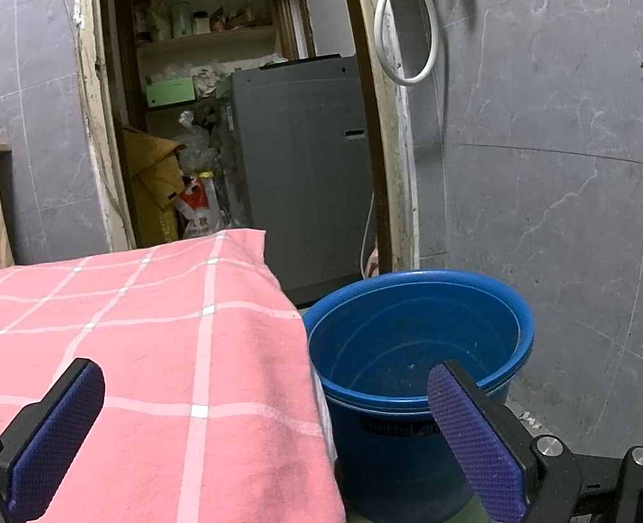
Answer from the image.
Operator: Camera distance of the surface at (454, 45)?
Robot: 30.7 inches
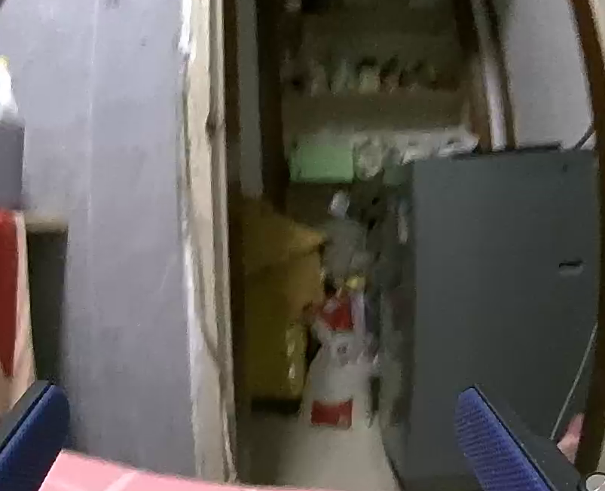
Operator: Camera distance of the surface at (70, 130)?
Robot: 26.6 inches
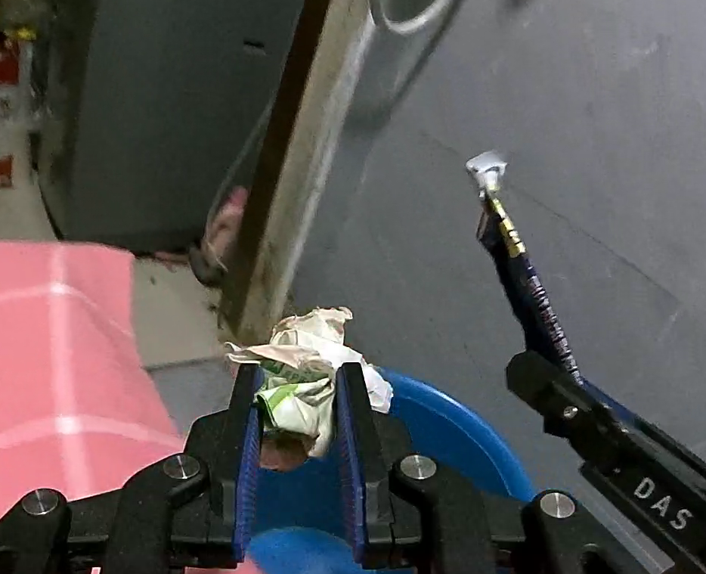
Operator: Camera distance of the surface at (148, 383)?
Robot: 9.7 inches
